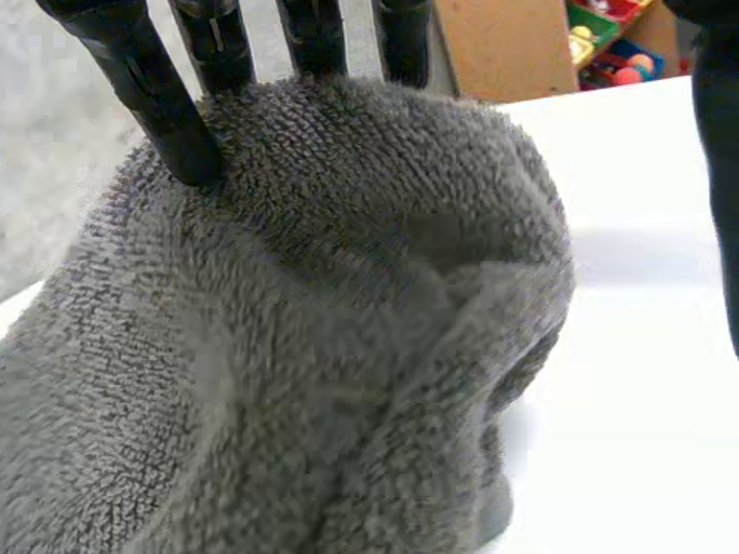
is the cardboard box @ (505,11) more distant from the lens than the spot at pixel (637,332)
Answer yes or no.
yes
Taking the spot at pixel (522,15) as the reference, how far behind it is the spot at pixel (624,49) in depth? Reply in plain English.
The spot at pixel (624,49) is farther by 49.6 cm.
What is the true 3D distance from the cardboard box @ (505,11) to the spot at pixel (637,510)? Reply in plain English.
113.6 cm or so.
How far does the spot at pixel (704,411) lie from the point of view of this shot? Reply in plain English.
About 28.4 cm from the camera.
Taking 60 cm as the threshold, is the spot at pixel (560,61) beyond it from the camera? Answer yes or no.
yes
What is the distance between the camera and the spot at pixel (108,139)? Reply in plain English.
I'd estimate 78.5 cm.
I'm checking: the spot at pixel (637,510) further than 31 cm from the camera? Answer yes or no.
no
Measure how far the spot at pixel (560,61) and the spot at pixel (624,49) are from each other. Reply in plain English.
My estimate is 64.2 cm.
